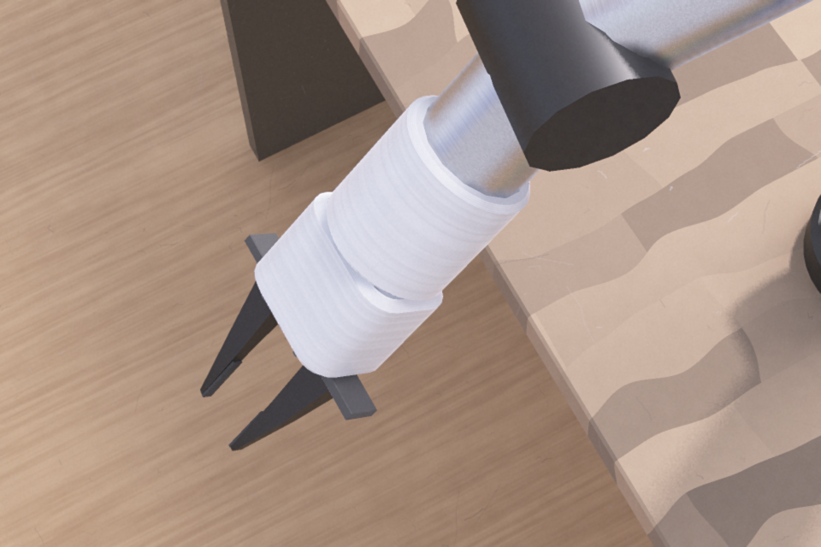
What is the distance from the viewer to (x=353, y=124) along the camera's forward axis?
6.412ft

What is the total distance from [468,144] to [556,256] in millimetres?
341

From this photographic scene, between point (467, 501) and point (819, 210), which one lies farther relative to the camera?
point (467, 501)

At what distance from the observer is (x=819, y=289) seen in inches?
48.01

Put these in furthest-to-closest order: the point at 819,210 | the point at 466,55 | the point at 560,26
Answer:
the point at 466,55 > the point at 819,210 > the point at 560,26

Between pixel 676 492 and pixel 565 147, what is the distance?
1.153 feet

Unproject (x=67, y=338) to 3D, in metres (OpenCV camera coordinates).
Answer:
(-0.315, 0.060, 1.874)

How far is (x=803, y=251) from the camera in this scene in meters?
1.23

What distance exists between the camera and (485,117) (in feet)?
2.95

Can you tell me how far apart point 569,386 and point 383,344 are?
9.82 inches

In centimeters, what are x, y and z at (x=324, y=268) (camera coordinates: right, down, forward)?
(-4.1, -0.2, 96.8)

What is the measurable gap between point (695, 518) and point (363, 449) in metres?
0.69

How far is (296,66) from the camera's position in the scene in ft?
5.96

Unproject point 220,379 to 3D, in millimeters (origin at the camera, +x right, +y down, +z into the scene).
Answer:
(-99, 55, 1059)

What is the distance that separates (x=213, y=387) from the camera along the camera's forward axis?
106.4 centimetres

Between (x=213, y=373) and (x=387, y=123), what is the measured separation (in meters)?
0.92

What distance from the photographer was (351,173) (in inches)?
37.76

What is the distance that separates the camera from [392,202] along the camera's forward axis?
92.8 cm

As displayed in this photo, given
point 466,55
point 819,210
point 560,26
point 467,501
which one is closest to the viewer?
point 560,26

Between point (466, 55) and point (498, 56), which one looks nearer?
point (498, 56)

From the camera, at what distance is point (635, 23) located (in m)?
0.86

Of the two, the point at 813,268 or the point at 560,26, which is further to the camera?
the point at 813,268

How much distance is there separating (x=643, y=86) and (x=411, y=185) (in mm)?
119
